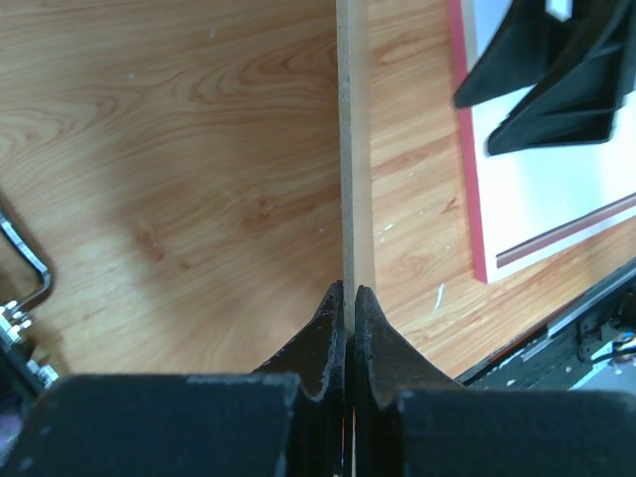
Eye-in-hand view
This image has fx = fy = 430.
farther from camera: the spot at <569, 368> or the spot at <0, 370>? The spot at <569, 368>.
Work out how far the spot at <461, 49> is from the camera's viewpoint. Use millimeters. 384 millimetres.
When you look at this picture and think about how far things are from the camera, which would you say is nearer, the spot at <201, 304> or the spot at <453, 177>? The spot at <201, 304>.
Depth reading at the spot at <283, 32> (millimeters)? 330 millimetres.
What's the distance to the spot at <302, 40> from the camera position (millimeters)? 337 millimetres.
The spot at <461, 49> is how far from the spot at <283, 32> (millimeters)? 167 millimetres.
